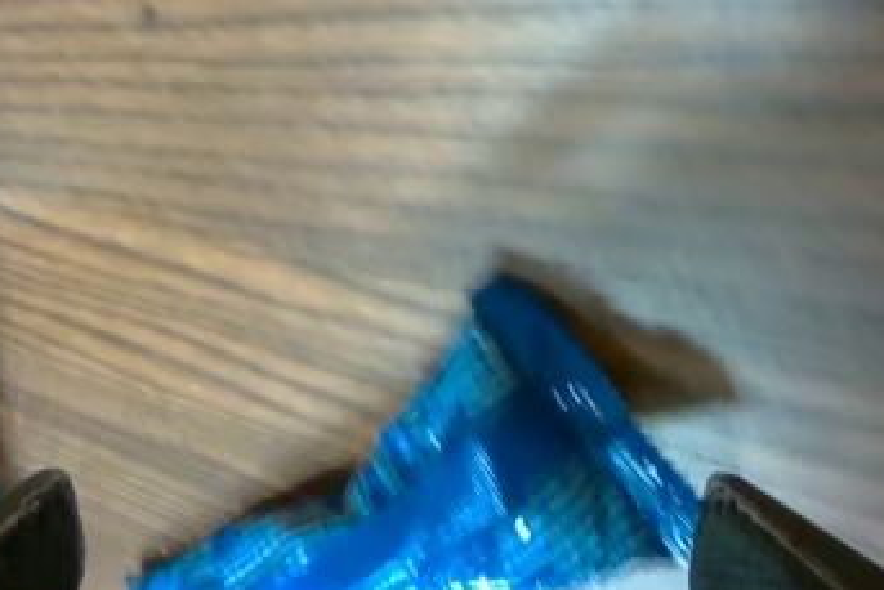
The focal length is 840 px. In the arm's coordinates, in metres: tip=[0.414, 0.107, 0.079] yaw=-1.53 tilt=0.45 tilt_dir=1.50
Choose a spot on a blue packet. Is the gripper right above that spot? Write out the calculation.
Blue packet: pixel (511, 495)
Spot straight below the gripper: (573, 241)
Gap right in the image ≈ 0.000 m
Gap up in the image ≈ -0.041 m
Image right, in the arm's axes = (cos(yaw), sin(yaw)) = (cos(-1.53), sin(-1.53)) = (0.041, -0.999)
Image up, in the arm's axes = (-sin(yaw), cos(yaw)) = (0.999, 0.041)
Move = gap right × image right + gap up × image up = 0.000 × (0.041, -0.999) + (-0.041) × (0.999, 0.041) = (-0.041, -0.002) m
Target = tip + move = (0.414, 0.107) + (-0.041, -0.002) = (0.373, 0.105) m
Distance to move = √((-0.041)² + (-0.002)²) = 0.041 m
Lined up (within 0.02 m)? 0.041 ≥ 0.02, so no
